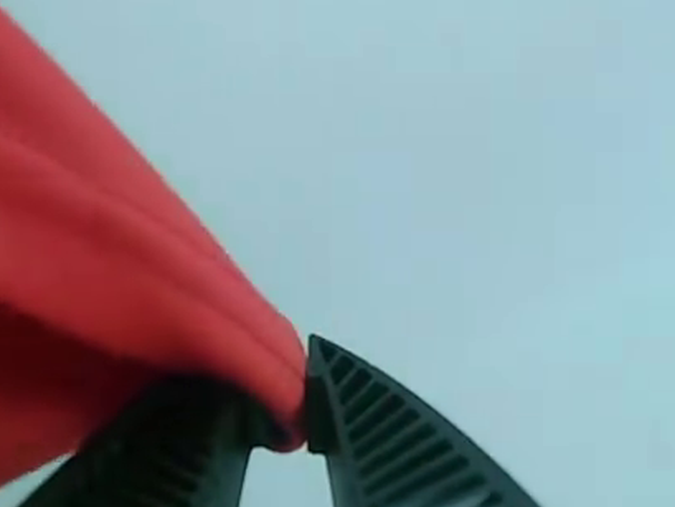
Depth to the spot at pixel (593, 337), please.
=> Approximately 47.7 cm.
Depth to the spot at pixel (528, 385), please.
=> Approximately 48.8 cm.
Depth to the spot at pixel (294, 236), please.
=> Approximately 46.2 cm.
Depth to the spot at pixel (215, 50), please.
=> Approximately 43.3 cm.
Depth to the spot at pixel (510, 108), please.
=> Approximately 44.6 cm.
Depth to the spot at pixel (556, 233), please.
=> Approximately 46.5 cm.
